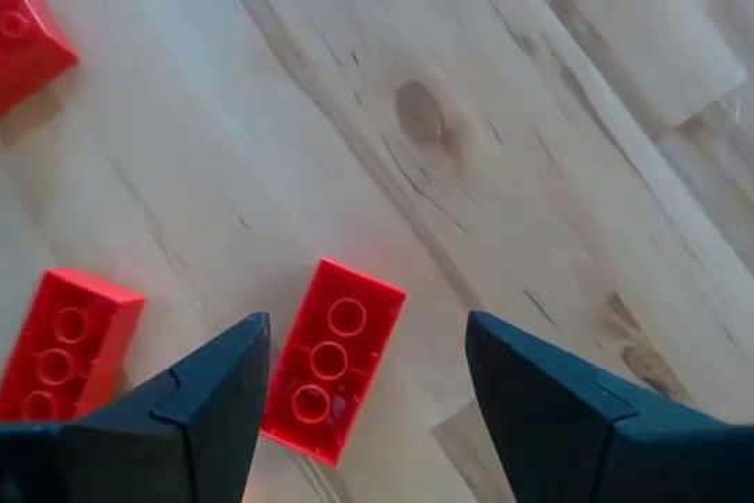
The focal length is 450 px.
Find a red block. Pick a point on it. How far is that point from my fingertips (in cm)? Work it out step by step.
Where the fingertips would meet: at (376, 329), depth ≈ 10.9 cm
Red block: at (352, 305), depth ≈ 15.4 cm
Ahead = object depth - fingertip depth = 15.4 - 10.9 = 4.5 cm
Right of the fingertips ≈ -0.4 cm
Down from the fingertips ≈ -0.1 cm
Distance = √(ahead² + right² + down²) = √(4.5² + (-0.4)² + (-0.1)²) = 4.5 cm
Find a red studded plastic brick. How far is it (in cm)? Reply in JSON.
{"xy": [60, 376], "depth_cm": 16.2}
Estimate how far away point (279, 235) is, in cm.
17.7
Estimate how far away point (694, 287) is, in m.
0.17
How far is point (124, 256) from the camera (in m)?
0.18
